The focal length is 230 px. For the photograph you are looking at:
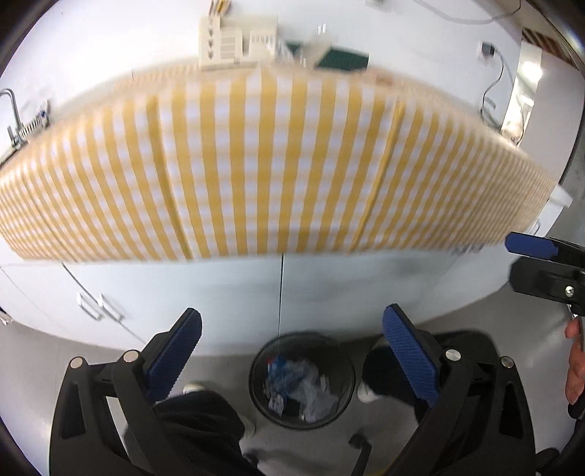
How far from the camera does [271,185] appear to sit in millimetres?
189

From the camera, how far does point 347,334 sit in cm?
65.1

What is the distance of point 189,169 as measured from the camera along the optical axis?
6.40 inches

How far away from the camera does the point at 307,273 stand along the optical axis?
0.342 m

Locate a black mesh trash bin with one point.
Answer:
(346, 370)

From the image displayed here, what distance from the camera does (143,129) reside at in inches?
5.01

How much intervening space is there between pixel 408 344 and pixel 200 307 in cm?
37.7

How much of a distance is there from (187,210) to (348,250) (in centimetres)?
18.9

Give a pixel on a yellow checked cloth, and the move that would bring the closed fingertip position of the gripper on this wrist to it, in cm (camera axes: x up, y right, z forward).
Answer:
[277,164], offset (9.9, -1.2, 4.5)

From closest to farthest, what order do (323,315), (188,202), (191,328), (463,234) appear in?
(191,328)
(188,202)
(463,234)
(323,315)

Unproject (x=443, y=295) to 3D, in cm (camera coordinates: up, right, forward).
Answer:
(-16.8, 49.2, 60.4)

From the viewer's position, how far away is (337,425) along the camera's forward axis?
1.808 feet

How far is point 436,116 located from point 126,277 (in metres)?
0.460

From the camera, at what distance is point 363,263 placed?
0.348 meters

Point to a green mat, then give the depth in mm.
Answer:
(343, 59), 473 mm

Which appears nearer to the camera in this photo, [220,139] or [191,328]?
[191,328]

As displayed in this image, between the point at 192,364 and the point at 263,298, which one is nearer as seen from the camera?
the point at 263,298

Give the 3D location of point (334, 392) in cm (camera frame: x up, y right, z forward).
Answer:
(-40.4, 11.5, 51.3)

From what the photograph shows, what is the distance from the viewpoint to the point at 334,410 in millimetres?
424

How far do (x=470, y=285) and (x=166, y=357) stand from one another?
0.900 metres
